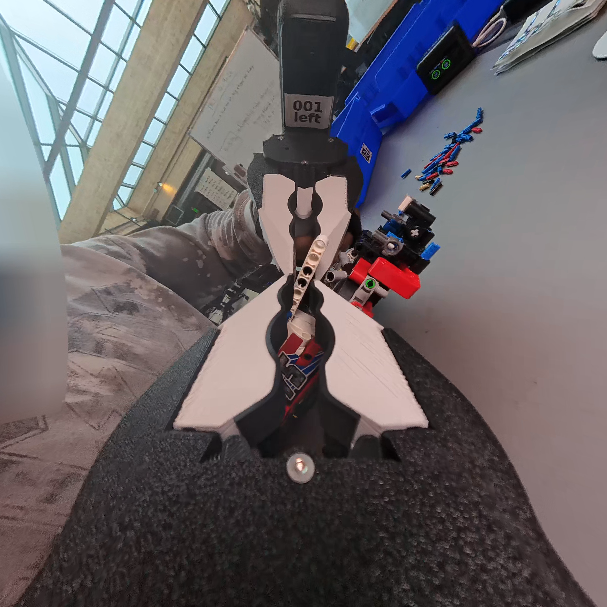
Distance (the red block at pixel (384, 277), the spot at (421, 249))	0.03 meters
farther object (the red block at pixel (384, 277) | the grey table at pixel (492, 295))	the grey table
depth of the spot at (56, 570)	0.04 meters
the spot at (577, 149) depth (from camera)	0.19 meters
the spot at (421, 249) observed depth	0.15 meters
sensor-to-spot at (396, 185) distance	0.40 meters
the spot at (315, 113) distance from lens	0.21 meters
